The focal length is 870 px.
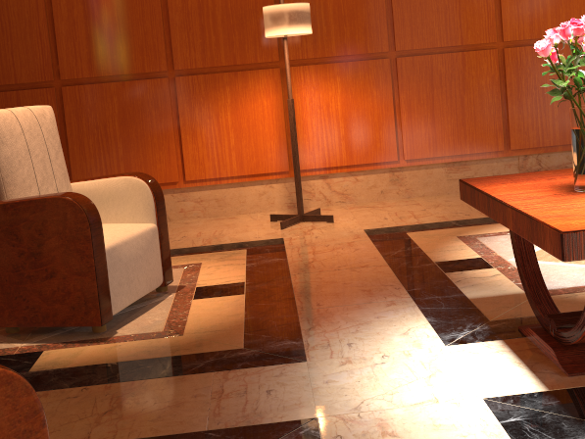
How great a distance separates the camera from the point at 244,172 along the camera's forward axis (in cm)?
631

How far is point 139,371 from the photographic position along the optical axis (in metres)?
3.20

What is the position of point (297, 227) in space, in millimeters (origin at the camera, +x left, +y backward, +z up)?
(-33, -5684, -52)

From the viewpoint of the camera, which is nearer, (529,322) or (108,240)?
(529,322)

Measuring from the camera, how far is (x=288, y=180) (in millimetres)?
6381

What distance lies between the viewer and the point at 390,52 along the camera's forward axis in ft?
20.4

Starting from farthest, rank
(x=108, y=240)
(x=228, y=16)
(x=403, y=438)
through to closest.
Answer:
(x=228, y=16) → (x=108, y=240) → (x=403, y=438)

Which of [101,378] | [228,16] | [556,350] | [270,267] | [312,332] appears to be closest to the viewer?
[556,350]

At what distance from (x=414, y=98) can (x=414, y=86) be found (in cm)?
9

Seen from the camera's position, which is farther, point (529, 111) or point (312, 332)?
point (529, 111)

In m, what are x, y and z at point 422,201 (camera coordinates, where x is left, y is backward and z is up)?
(-0.94, -6.24, 0.13)

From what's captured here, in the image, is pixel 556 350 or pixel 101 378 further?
pixel 101 378

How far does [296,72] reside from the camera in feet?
20.3

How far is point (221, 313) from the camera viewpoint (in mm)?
3858

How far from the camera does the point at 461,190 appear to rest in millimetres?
3460

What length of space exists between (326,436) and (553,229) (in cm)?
86

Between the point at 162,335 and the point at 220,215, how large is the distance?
9.29 feet

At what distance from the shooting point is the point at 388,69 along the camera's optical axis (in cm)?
623

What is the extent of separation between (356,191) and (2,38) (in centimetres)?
274

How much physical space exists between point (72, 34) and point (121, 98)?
558 mm

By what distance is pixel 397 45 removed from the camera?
620 cm

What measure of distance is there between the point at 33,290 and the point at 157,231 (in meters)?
0.69

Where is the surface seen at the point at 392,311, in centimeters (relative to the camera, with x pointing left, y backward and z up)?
(-42, -364, -38)
